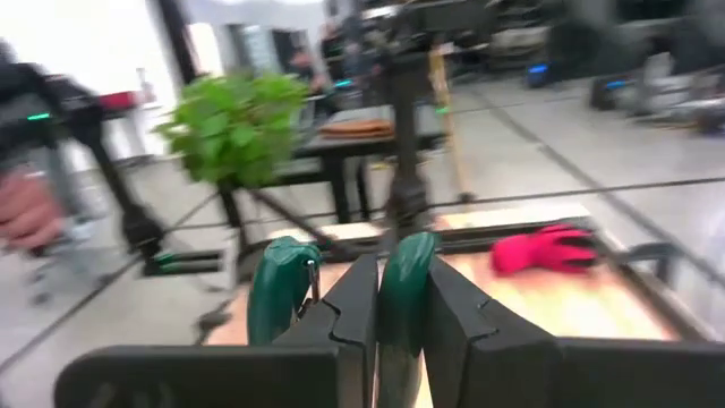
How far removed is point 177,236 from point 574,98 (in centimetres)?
587.6

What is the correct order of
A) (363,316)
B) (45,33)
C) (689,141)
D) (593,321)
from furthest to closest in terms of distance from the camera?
(45,33), (689,141), (593,321), (363,316)

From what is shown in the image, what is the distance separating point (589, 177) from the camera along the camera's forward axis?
10.066 feet

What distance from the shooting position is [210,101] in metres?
0.498

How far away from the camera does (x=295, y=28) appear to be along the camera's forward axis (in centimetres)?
521.1

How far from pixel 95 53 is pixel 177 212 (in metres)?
2.908

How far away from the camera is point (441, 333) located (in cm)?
7.7

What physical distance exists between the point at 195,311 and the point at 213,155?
6.484ft

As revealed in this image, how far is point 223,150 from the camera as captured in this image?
0.496 m

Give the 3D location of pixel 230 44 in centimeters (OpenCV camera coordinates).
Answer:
(-182.2, -229.5, 518.2)

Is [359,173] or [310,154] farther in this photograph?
[359,173]

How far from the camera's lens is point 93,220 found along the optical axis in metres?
2.720

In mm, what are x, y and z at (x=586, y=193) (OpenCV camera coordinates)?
(1768, -102, 2831)

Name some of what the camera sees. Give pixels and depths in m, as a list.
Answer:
- bright red fabric gloves (544, 249): 0.659 m

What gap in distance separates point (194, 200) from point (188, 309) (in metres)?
2.069

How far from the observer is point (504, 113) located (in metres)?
5.450

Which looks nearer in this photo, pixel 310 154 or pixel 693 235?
pixel 310 154

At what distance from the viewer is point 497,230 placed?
795 mm
